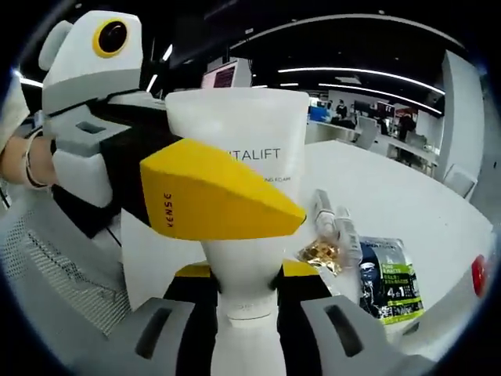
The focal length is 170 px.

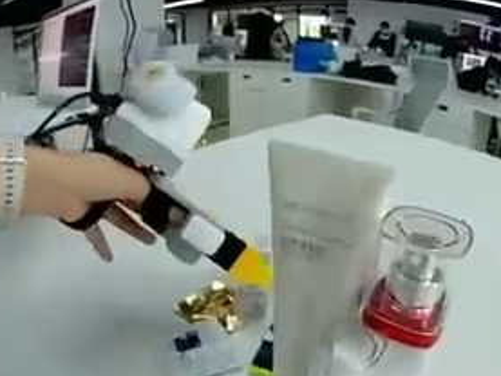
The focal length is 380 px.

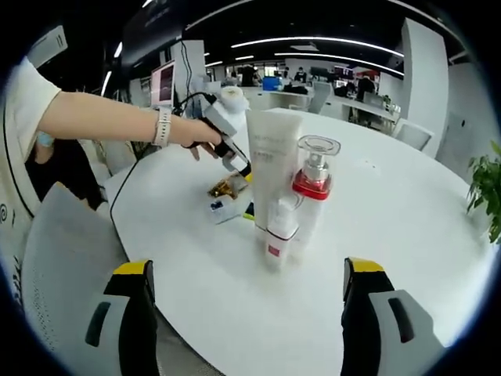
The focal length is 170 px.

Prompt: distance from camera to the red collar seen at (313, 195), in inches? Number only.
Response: 5.8

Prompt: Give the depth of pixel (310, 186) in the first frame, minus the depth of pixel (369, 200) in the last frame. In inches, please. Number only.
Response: 3.6

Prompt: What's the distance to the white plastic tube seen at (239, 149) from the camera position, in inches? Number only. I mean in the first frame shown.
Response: 2.4

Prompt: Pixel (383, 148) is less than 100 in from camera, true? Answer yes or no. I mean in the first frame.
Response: Yes.

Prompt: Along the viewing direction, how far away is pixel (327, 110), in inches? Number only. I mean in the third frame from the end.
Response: 86.1

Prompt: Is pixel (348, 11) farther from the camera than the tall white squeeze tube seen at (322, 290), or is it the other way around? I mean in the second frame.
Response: pixel (348, 11)

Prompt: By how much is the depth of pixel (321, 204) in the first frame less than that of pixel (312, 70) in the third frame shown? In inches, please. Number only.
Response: 151.9

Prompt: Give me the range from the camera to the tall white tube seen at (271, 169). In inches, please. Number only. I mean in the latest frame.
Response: 6.6

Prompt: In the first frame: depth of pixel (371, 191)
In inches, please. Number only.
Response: 14.3

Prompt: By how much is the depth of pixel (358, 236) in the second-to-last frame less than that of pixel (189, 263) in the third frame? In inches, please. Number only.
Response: 2.4

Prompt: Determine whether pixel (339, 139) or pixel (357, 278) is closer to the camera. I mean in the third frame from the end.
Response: pixel (357, 278)

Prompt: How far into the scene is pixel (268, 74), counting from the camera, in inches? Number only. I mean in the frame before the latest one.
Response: 111.7

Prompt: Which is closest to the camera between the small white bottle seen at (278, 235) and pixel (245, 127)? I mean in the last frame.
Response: small white bottle seen at (278, 235)

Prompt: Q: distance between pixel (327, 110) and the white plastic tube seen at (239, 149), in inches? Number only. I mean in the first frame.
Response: 108.2

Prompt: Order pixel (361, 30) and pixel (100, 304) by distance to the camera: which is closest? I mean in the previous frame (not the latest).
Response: pixel (100, 304)

